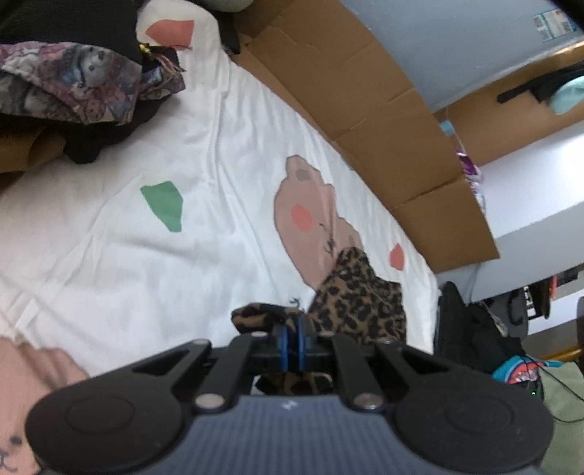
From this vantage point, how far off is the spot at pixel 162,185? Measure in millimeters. That's 222mm.
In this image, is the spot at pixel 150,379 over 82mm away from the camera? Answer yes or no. No
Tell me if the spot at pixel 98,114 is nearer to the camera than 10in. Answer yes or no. Yes
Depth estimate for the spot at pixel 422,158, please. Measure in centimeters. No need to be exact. Approximately 49cm.
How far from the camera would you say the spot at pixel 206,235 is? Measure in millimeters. Close to 243mm.
